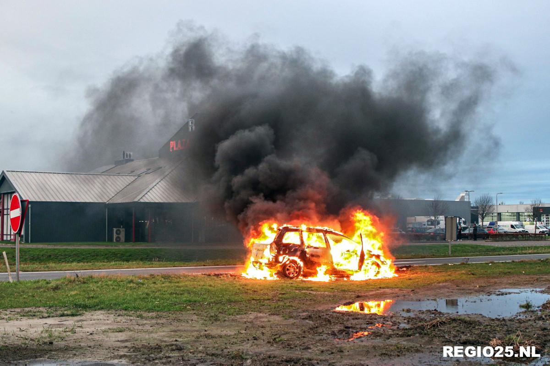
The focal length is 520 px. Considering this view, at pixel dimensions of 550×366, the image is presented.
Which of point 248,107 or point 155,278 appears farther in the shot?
point 248,107

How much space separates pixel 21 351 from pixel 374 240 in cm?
1419

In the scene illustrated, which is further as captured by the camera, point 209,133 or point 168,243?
point 168,243

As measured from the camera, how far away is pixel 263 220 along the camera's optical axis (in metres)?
20.1

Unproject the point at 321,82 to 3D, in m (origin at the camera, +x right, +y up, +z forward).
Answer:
(2.39, 5.25, 27.06)

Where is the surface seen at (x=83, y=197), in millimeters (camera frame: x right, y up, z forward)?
(-15895, -1199, 43281)

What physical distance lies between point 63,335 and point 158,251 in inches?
932

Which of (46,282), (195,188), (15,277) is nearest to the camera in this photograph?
(46,282)

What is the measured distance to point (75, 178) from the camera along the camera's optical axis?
46031mm

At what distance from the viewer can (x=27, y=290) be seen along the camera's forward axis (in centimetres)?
1323

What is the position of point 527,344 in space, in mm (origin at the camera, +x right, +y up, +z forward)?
(3572, -2290, 7363)

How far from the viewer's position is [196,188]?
37062 mm

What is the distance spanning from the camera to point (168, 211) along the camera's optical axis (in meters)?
42.2

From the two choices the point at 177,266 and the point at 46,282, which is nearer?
the point at 46,282

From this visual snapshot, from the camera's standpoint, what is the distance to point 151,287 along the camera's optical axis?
13906mm

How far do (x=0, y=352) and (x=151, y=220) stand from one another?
36.0 m

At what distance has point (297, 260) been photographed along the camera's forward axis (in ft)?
53.9

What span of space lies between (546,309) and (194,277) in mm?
9770

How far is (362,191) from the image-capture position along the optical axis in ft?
84.1

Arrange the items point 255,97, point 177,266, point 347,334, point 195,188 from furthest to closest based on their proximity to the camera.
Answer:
1. point 195,188
2. point 255,97
3. point 177,266
4. point 347,334

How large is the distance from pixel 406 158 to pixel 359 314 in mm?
18940

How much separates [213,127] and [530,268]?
16.8 m

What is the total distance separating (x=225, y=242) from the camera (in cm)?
4231
